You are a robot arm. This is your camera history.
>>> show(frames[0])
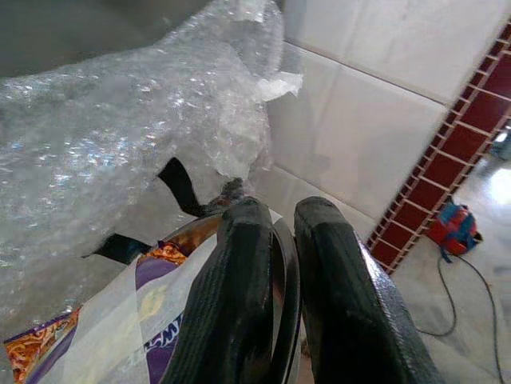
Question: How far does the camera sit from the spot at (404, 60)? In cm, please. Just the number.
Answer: 46.0

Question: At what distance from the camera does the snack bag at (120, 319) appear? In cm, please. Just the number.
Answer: 14.1

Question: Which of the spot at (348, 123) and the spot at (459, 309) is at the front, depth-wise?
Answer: spot at (348, 123)

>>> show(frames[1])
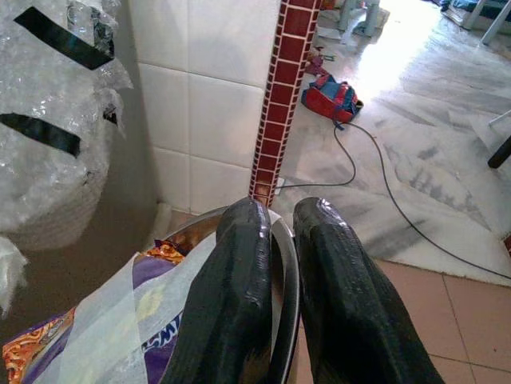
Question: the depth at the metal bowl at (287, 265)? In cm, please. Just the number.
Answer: 8.9

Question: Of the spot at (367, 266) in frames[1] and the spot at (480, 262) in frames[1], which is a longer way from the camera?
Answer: spot at (480, 262) in frames[1]

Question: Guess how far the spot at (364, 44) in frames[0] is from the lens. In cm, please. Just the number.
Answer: 47.8

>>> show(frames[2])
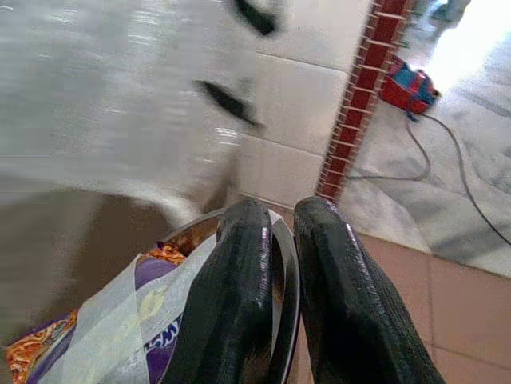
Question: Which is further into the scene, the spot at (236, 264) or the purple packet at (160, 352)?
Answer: purple packet at (160, 352)

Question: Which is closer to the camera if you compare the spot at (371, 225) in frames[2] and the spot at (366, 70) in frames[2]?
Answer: spot at (366, 70) in frames[2]

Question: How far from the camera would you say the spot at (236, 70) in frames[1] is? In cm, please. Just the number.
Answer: 68.5

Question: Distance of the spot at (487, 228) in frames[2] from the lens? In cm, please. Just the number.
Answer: 102.0

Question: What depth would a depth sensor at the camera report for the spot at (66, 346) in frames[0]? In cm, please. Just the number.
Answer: 14.9

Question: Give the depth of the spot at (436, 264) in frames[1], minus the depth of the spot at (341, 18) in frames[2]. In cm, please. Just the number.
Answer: 40.8

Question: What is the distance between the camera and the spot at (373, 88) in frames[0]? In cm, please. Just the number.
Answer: 49.9

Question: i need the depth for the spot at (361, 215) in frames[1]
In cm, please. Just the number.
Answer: 112.3

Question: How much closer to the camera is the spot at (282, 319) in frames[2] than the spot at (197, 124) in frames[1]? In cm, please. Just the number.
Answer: 71.8

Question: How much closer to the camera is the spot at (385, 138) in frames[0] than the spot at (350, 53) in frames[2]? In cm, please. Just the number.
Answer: 12.7

